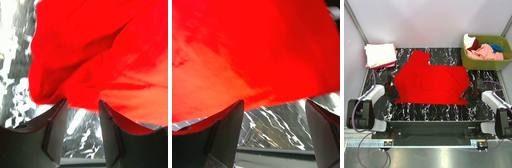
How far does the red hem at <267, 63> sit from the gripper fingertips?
Roughly 0.04 meters.
